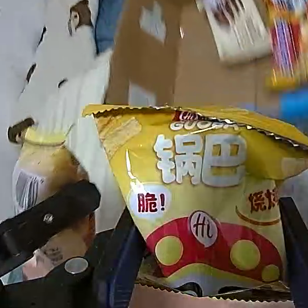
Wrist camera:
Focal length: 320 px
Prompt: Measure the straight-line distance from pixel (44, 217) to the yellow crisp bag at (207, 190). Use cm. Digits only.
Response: 9.1

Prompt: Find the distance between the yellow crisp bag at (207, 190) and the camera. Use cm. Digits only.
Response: 9.2

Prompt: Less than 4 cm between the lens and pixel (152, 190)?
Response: Nope.

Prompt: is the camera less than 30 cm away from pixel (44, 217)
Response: Yep.

